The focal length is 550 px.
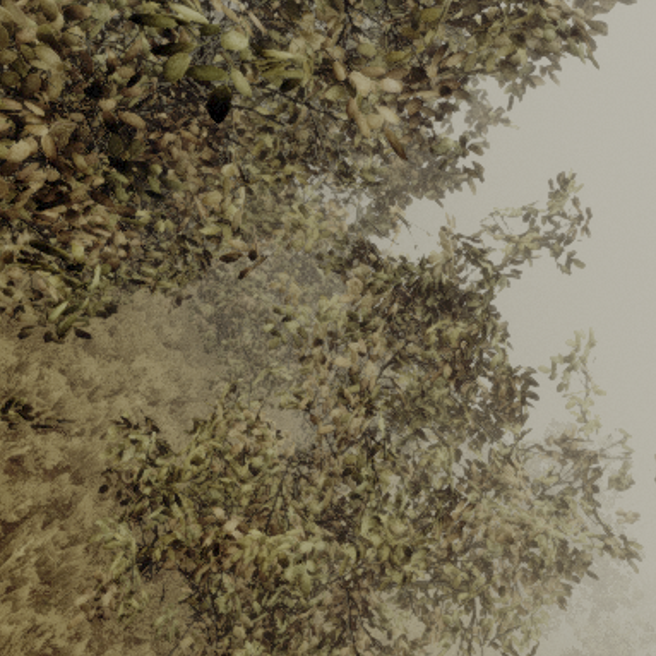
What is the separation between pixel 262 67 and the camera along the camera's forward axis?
2018 mm

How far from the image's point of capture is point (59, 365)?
7.44m

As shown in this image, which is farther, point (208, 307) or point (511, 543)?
point (208, 307)

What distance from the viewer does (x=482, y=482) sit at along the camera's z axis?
5.43 metres

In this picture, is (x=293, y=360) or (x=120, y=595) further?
(x=293, y=360)

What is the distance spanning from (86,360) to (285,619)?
4504 mm

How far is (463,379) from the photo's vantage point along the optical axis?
501 cm

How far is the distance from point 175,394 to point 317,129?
6415mm

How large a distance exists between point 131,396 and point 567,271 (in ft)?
21.6

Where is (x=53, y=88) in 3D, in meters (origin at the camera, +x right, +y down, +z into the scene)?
(-1.37, -1.23, 2.84)

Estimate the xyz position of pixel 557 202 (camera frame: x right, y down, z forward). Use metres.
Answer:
(2.12, -1.16, 4.74)

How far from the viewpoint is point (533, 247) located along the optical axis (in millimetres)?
4256

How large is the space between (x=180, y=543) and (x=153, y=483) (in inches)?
20.9

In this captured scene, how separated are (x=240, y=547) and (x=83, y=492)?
368 centimetres

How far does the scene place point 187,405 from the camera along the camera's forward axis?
9.98 m

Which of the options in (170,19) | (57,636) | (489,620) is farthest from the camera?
(57,636)

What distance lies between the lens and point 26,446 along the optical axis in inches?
253

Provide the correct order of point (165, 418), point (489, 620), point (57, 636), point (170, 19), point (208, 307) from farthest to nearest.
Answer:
point (208, 307), point (165, 418), point (57, 636), point (489, 620), point (170, 19)

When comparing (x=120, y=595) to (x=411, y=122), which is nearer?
(x=411, y=122)

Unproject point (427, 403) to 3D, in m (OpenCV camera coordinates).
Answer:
(0.97, 0.69, 5.25)

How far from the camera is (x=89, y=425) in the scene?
7456 mm

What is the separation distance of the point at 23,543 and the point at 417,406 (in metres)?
4.04

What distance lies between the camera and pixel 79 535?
21.8ft
